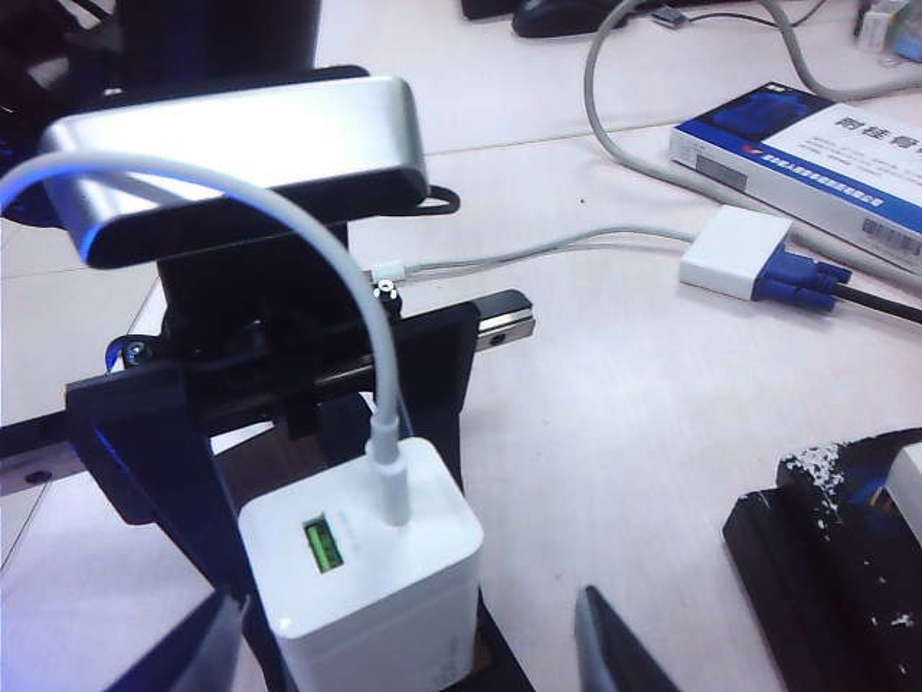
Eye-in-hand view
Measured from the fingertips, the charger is 42 millimetres away.
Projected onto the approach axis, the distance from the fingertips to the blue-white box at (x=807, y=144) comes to 346 millimetres.
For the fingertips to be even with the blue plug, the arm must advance 242 millimetres.
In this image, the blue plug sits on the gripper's right.
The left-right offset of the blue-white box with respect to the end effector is 207 millimetres right.
